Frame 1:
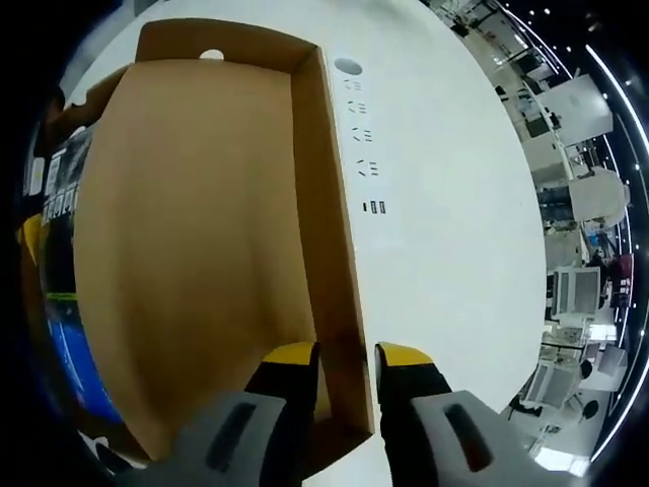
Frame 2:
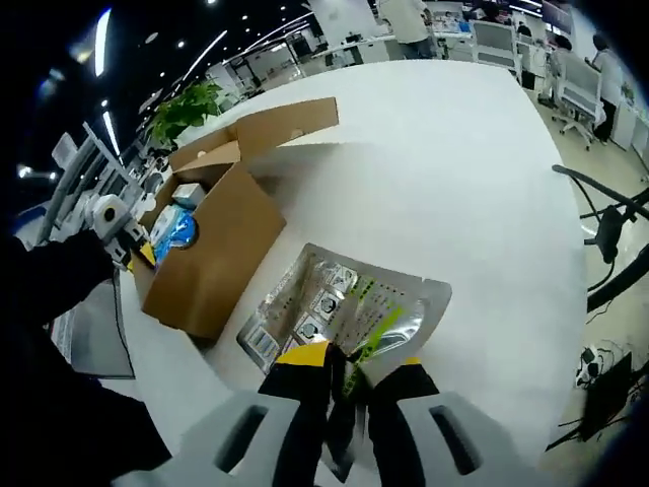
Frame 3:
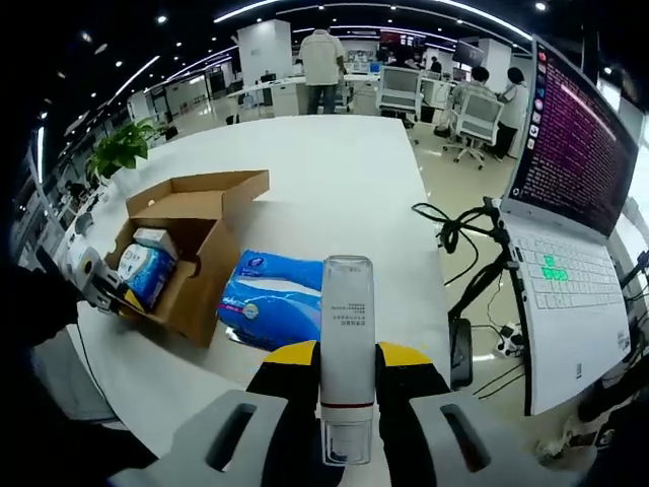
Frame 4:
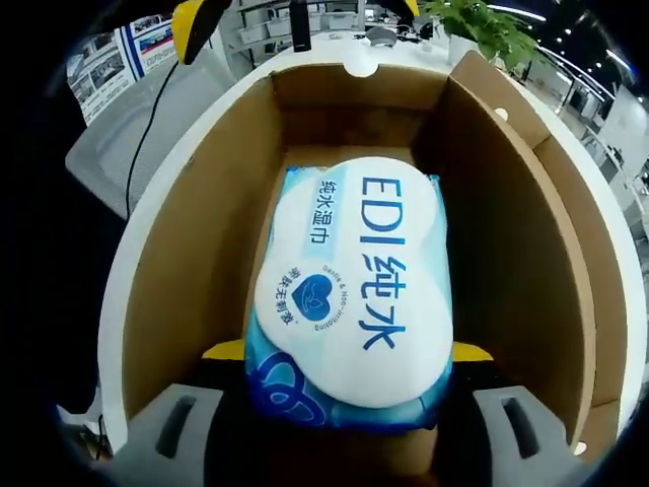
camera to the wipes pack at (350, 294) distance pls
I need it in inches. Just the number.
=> 2.8
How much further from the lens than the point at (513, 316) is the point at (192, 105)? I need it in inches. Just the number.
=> 7.9
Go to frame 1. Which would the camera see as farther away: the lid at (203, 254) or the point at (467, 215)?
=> point at (467, 215)
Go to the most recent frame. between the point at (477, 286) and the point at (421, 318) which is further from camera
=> point at (477, 286)
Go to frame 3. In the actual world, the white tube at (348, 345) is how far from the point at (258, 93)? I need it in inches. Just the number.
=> 216.0
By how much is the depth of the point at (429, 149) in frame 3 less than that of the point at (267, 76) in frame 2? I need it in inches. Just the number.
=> 73.8
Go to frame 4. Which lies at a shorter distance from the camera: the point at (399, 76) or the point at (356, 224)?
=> point at (356, 224)
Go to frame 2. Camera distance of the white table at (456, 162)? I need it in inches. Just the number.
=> 7.7
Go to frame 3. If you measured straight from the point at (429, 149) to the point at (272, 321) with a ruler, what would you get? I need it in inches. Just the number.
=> 112.8
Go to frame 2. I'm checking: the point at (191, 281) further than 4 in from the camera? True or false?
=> True
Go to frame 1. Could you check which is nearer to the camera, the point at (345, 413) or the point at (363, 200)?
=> point at (345, 413)
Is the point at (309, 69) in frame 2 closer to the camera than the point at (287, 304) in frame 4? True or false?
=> False
